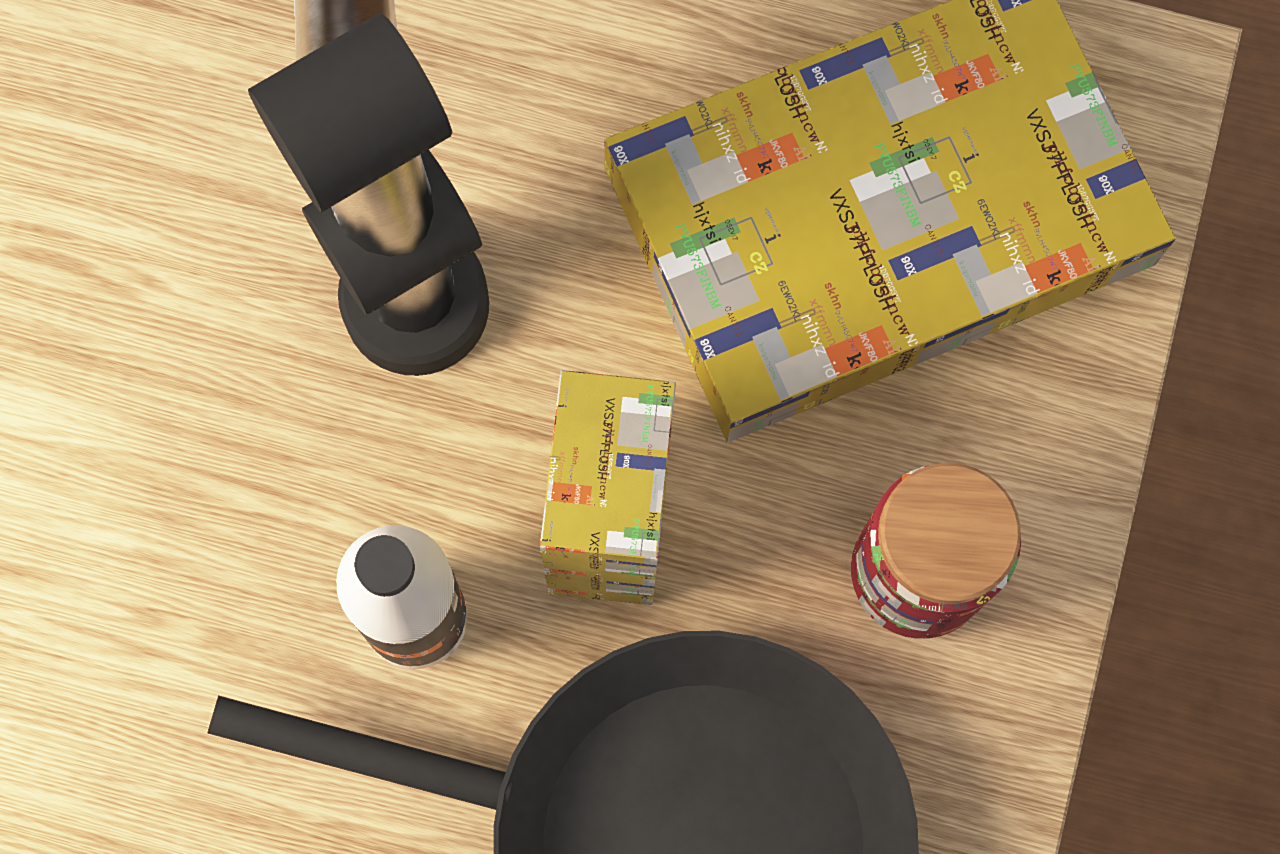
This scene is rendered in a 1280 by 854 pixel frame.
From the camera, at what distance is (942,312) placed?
1350 millimetres

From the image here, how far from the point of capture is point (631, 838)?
4.367ft

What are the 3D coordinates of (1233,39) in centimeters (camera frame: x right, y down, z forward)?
(37.5, -24.5, 144.9)

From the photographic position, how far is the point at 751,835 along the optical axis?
1.332m

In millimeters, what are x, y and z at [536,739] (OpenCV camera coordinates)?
(-59, 178, 1310)

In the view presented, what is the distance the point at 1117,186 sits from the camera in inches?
53.89

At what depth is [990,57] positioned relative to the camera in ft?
4.548

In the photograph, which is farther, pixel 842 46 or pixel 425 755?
pixel 842 46

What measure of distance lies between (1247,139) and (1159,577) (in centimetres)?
43.2

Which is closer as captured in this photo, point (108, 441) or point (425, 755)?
point (425, 755)

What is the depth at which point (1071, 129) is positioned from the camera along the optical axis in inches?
54.19

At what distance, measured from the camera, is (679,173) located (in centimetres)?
136.8

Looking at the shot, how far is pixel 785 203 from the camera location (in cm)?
136.4

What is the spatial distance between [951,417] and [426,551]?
35.7cm

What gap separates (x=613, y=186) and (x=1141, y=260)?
12.76 inches

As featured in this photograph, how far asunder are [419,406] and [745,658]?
0.252m
